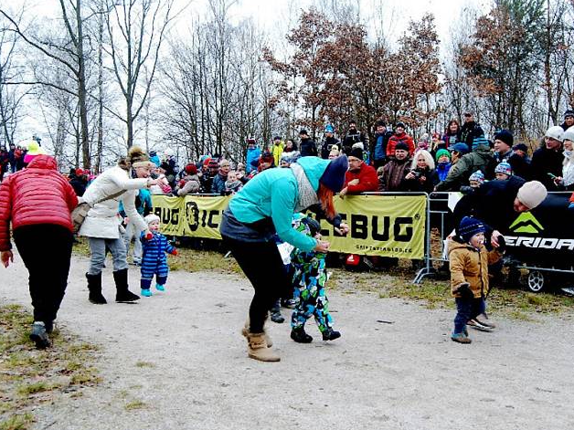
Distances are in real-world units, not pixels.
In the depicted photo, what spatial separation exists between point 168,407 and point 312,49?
936 inches

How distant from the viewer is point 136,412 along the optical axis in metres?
4.02

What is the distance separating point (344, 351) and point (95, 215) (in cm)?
391

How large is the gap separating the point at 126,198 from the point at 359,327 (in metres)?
3.68

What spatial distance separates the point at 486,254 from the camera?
664 cm

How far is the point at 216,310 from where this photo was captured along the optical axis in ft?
25.4

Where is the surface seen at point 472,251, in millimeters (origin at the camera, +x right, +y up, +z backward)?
(1965, -390, -6433)

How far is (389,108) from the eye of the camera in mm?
24294

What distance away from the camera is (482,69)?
2532 centimetres

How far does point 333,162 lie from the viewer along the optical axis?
514cm

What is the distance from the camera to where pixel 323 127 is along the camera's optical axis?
25.9m

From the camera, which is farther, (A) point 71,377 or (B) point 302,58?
(B) point 302,58

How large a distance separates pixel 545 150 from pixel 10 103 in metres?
45.7

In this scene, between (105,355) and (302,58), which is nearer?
(105,355)

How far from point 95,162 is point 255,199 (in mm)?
37603

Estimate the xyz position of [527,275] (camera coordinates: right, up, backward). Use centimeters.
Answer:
(411, -103, -1038)

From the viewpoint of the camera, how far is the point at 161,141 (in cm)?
3717

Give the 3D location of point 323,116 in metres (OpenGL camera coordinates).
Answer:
(1.52, 4.19, -25.43)

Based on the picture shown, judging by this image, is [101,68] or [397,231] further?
[101,68]

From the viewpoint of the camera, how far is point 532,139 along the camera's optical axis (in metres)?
27.6

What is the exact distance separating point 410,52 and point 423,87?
8.33 feet

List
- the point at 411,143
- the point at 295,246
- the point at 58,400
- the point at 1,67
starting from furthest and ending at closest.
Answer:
the point at 1,67 → the point at 411,143 → the point at 295,246 → the point at 58,400

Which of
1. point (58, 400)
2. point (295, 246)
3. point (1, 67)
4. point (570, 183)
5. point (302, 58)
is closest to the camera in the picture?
point (58, 400)
